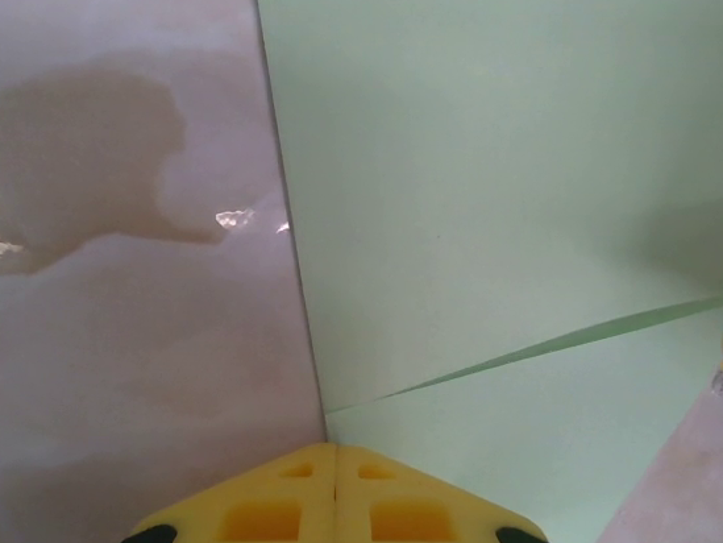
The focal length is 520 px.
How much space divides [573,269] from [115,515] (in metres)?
0.101

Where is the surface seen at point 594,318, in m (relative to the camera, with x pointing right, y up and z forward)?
(0.053, -0.011, 0.120)

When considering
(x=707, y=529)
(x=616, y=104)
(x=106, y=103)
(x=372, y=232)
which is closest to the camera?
(x=106, y=103)

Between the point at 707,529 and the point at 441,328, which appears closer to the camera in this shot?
the point at 441,328

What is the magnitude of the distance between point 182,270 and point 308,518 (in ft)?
0.134

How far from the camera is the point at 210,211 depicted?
80 millimetres

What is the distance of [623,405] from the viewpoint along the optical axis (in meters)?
0.126

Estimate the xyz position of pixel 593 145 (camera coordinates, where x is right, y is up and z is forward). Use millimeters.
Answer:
(49, 27, 114)

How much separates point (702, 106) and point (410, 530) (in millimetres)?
117

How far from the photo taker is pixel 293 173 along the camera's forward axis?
0.085 metres

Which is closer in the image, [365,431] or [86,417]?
[86,417]

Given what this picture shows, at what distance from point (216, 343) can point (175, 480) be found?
2.4 cm

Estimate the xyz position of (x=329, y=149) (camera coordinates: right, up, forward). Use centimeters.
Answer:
(-0.5, 2.0, 8.7)

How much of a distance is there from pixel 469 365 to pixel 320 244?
41 mm

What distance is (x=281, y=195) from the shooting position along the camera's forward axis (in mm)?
85

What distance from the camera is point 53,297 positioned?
0.237 ft

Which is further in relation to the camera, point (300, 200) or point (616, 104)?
point (616, 104)

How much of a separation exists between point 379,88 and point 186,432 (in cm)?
6.6

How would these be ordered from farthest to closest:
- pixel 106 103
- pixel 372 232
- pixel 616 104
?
pixel 616 104 → pixel 372 232 → pixel 106 103

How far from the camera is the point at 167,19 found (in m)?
0.074

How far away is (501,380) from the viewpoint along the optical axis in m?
0.110

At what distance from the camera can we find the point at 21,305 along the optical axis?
2.78 inches

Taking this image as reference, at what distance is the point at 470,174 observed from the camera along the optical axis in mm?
103
